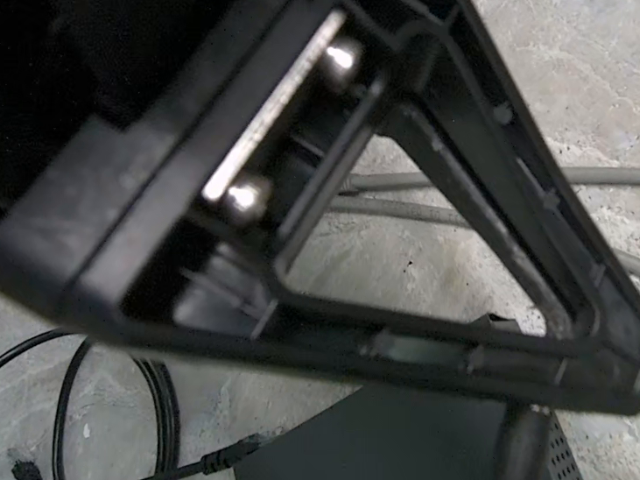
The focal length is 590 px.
Operator: i need the depth for pixel x=624, y=358
Robot: 3.4 in
Operator: How far is pixel x=624, y=358 to pixel x=363, y=62?
Robot: 2.3 in
Operator: Compute the depth of pixel x=615, y=455 in camera coordinates.
Robot: 8.4 in
Operator: How far into the scene is pixel x=72, y=195, counting from the camera?
Robot: 2.7 in
